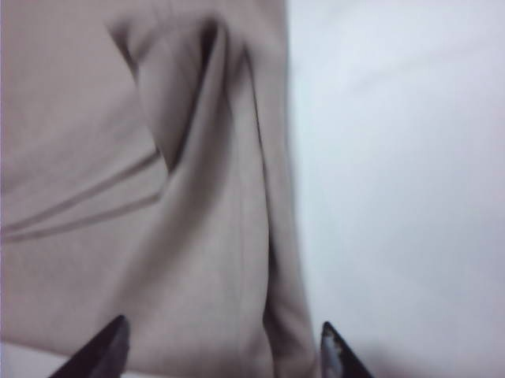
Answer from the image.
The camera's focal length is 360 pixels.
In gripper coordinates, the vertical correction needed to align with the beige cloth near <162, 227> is 2.7 cm down.
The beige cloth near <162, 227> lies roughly 9.0 cm from the fingertips.
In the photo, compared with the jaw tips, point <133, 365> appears lower.
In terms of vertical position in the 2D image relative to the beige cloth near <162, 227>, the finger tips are further down.
